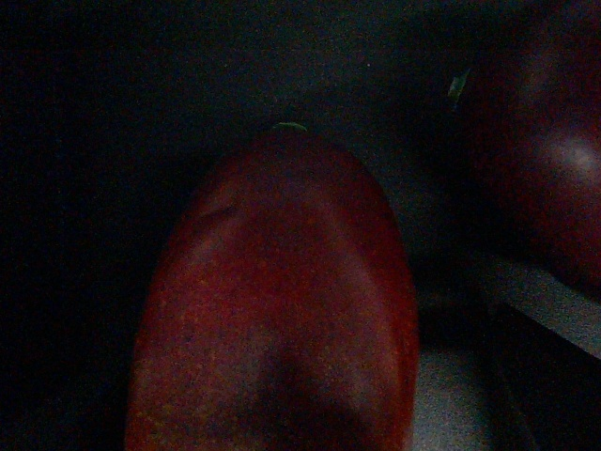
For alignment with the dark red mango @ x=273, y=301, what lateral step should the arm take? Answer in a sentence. Taken left-right from the claw, the dark red mango @ x=273, y=301 is located 1.2cm left.
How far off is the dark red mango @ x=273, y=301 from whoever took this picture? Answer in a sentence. From where the picture was taken, the dark red mango @ x=273, y=301 is about 6.2cm away.
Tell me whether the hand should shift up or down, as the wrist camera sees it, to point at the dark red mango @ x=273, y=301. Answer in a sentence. For the fingers to point right at the dark red mango @ x=273, y=301, the wrist-cam view says move up.
